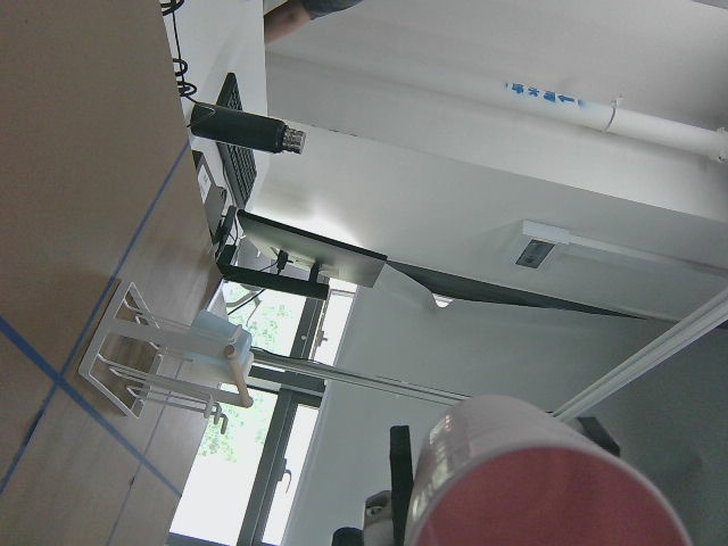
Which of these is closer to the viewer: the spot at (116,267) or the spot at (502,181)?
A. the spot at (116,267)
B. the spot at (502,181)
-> A. the spot at (116,267)
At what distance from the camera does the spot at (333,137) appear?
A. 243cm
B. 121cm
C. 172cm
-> A. 243cm
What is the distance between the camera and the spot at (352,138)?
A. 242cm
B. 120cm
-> A. 242cm
